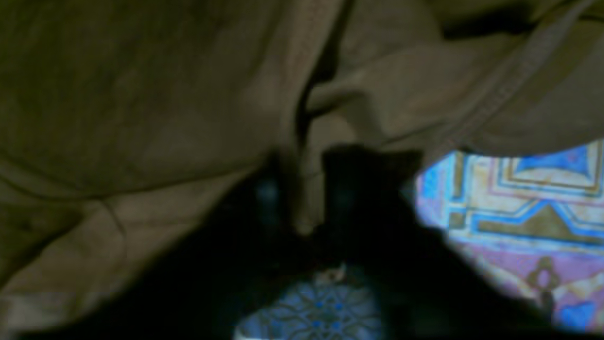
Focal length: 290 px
Depth of pixel (117,140) from the viewer?
[A] 31.0cm [B] 51.1cm [C] 11.4cm [D] 18.8cm
-> C
I want to know how far pixel (430,172) is from the camera.
[A] 11.9cm [B] 24.4cm [C] 50.0cm [D] 102.2cm
-> A
Now find how far pixel (59,242) is from pixel (241,113).
[A] 9.2cm [B] 17.4cm [C] 32.8cm [D] 4.9cm
-> A
What depth does the camera see pixel (457,184) at?
[A] 22.4cm [B] 42.4cm [C] 11.8cm [D] 6.2cm
-> C
Could you tell me how far apart pixel (508,248) and pixel (430,172) really are?
[A] 14.2cm [B] 4.8cm [C] 8.2cm [D] 2.8cm
-> B
Please tell me the depth of pixel (252,67) as seen from the camera.
[A] 10.8cm [B] 21.1cm [C] 5.6cm [D] 2.9cm
-> A
Estimate how far pixel (457,184) lies from pixel (117,140) in the physical scene.
[A] 22.4cm [B] 13.7cm
-> B
Range to pixel (241,113)?
[A] 16.4cm [B] 24.5cm [C] 7.3cm [D] 10.9cm
-> D
